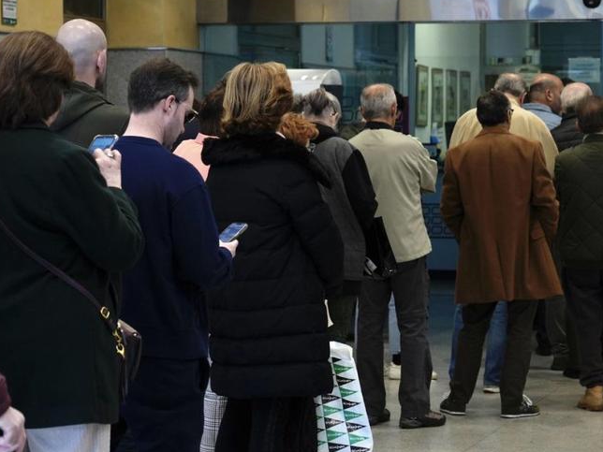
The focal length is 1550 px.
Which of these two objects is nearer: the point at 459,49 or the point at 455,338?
the point at 455,338

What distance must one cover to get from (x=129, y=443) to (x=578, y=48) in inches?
366

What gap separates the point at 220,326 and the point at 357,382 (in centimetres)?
65

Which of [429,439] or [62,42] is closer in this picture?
[62,42]

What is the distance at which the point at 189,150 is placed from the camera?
20.5 feet

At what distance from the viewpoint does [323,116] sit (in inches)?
311

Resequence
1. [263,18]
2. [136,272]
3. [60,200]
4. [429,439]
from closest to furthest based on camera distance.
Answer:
[60,200] → [136,272] → [429,439] → [263,18]

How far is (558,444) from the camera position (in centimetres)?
772

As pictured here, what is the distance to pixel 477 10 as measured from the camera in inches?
478

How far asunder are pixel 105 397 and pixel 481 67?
10588mm

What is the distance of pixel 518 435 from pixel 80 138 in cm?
356

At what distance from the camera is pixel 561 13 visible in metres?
12.0

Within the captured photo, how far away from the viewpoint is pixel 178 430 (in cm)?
472

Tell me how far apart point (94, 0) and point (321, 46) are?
1.96 m

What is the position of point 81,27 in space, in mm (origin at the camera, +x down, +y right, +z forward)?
(-681, -754, 5297)

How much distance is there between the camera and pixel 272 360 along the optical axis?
17.4ft

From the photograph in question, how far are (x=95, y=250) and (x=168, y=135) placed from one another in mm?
1065

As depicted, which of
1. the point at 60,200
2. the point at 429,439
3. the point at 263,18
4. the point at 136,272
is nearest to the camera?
the point at 60,200

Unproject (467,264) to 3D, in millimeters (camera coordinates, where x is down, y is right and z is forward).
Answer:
(205, 887, 8291)

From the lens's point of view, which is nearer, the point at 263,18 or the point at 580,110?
the point at 580,110

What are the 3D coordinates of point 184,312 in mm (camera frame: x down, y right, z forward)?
(264, -358, 4741)

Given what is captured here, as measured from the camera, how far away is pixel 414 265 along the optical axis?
8.06 m

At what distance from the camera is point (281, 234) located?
5363 mm
